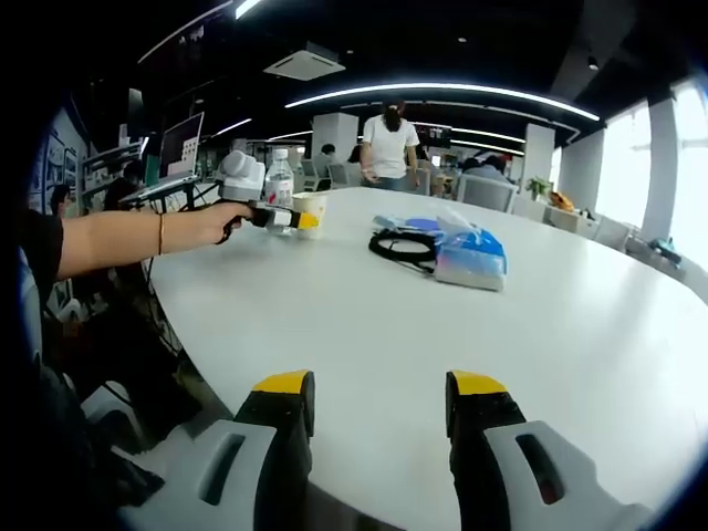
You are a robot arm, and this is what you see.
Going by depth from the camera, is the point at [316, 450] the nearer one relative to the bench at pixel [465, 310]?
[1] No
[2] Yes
[2] Yes
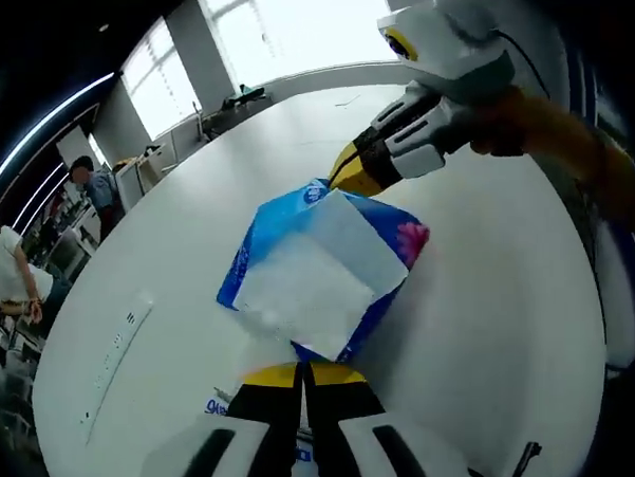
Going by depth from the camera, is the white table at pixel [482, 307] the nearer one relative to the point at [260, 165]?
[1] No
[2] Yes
[2] Yes
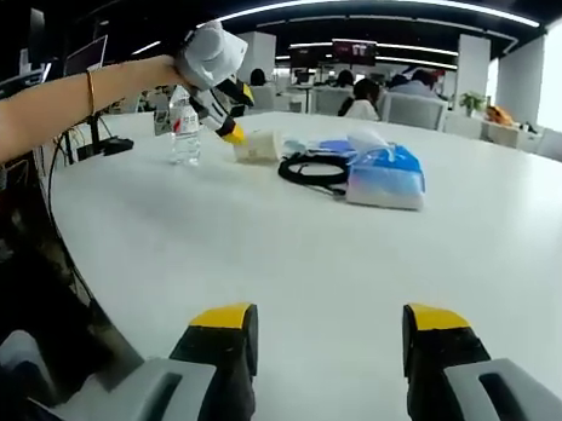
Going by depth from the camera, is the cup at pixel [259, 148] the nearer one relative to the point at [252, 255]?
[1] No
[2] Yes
[1] No
